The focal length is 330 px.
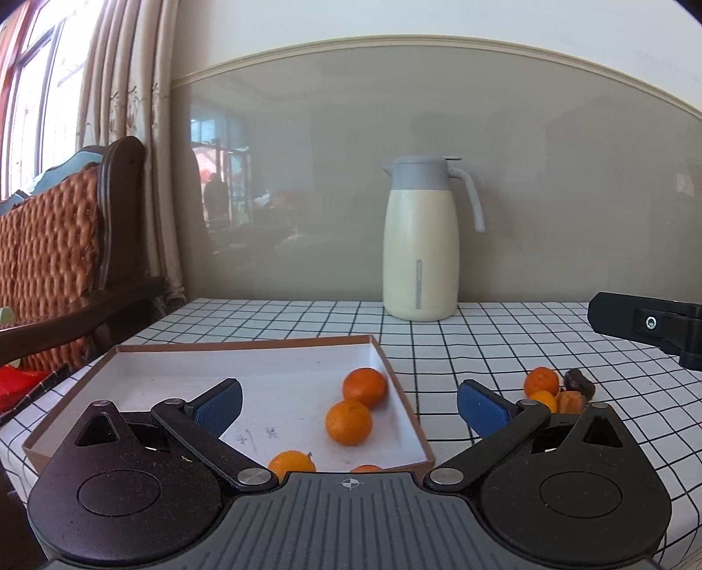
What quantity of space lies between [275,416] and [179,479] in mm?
259

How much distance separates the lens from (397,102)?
56.1 cm

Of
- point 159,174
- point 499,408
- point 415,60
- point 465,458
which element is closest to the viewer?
point 465,458

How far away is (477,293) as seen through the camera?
0.642m

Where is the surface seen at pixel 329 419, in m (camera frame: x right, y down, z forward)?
(-0.018, 0.095, 0.259)

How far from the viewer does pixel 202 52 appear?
57.9cm

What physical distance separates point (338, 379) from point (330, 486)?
31.0 cm

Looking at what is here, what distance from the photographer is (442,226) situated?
498 millimetres

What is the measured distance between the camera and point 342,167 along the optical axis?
0.616 meters

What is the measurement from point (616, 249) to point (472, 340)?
473 mm

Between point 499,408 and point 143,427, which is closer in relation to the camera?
point 143,427

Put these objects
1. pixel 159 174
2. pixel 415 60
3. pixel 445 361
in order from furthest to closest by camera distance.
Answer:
pixel 159 174 → pixel 415 60 → pixel 445 361

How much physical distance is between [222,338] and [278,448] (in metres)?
0.285

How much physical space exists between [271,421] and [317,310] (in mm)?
330

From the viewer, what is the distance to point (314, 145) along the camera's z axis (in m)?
0.610

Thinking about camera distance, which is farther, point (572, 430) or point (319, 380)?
point (319, 380)

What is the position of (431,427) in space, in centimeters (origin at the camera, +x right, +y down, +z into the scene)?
(7.5, 11.4, 28.2)

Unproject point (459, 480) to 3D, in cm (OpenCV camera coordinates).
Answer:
(2.2, 3.7, 5.8)

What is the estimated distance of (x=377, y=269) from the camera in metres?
0.662

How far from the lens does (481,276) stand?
0.631 metres

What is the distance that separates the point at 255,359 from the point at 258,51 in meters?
0.678

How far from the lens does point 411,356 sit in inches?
16.65

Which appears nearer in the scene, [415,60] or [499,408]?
[499,408]
